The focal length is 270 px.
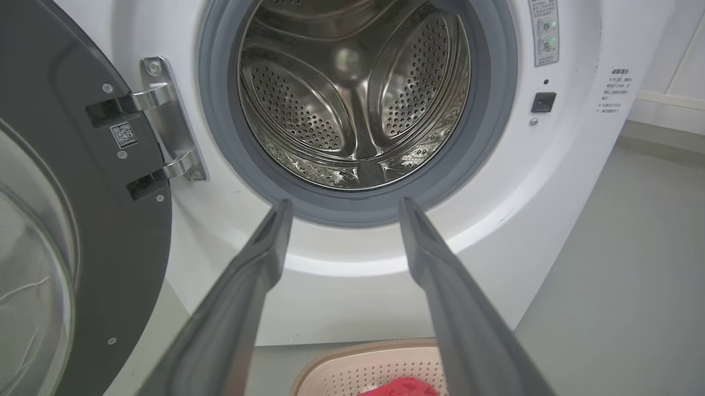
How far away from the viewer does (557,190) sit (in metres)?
0.339

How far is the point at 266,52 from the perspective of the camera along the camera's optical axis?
61.5 cm

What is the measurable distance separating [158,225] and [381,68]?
0.563m

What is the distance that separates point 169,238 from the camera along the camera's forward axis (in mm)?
300

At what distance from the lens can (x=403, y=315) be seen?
1.579 ft

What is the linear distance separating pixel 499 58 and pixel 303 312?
1.517 ft

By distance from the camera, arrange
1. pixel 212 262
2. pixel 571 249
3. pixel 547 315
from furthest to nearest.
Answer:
pixel 571 249 → pixel 547 315 → pixel 212 262

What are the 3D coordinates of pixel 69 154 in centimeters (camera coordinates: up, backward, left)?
(2.9, -20.8, 22.5)

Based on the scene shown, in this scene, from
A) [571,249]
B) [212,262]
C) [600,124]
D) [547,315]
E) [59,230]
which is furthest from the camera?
[571,249]

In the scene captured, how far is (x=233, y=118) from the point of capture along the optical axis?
30.9cm

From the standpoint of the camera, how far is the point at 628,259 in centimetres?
68.2

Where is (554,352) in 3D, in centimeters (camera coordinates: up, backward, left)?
(-32.1, -51.0, -40.4)

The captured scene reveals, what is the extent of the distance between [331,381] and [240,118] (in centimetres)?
41.1

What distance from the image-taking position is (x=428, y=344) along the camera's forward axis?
40.0cm

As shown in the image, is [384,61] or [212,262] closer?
[212,262]

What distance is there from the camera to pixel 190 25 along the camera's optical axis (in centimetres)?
25.0

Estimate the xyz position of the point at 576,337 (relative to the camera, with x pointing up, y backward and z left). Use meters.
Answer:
(-0.304, -0.531, -0.468)

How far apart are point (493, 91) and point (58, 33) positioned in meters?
0.386

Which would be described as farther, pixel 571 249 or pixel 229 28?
pixel 571 249

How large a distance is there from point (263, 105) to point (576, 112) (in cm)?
63.0

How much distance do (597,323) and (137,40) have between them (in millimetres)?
906

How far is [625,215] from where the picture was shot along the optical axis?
82.3 centimetres

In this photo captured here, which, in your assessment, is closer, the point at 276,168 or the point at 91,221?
the point at 91,221
